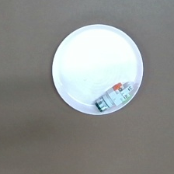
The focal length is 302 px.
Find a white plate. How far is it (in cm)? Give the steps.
Position in the image: (97, 68)
Opposite edges: (52, 70), (143, 70)
Size in pixels = 143 − 52 = 91 px
Real size ≈ 18.5 cm
Distance from the camera = focal length × real size ÷ size in pixels = 302 × 18.5 ÷ 91 = 61.4 cm
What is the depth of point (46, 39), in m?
0.615
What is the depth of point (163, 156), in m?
0.655
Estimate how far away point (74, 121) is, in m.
0.642
